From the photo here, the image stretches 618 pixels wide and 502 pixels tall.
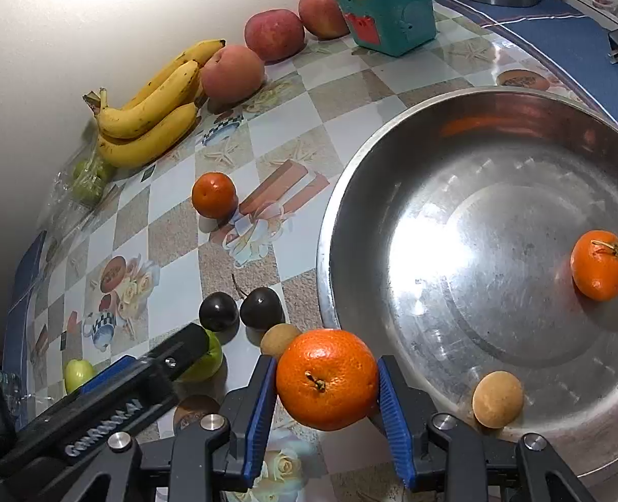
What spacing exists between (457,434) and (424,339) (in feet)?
0.301

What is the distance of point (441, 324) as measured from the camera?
153 mm

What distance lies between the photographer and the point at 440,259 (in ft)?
0.551

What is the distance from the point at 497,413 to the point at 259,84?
1.200 ft

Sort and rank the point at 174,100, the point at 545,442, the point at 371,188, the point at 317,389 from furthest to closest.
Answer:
the point at 174,100, the point at 371,188, the point at 317,389, the point at 545,442

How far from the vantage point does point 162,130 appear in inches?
12.99

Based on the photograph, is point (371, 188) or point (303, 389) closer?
point (303, 389)

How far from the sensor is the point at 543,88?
184 mm

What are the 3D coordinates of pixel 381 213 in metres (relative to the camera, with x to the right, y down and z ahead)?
(0.043, -0.023, 0.183)

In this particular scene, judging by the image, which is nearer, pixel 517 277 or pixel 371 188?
pixel 517 277

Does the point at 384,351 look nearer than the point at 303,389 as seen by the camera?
No

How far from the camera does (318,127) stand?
25.2cm

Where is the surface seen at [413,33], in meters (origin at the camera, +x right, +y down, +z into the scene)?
(0.099, -0.220, 0.243)

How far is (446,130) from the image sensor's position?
18.4 centimetres

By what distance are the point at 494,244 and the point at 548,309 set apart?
4.9 centimetres

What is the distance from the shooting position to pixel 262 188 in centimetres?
24.9

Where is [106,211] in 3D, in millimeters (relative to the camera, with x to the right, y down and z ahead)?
(-276, -60, 362)

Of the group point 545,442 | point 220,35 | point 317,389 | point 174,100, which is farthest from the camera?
point 220,35

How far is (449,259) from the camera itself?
0.166 m

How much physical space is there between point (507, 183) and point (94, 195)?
0.499 metres

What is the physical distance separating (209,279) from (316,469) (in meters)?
0.156

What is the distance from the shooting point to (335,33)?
0.317 m

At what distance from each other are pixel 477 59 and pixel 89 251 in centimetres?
49.6
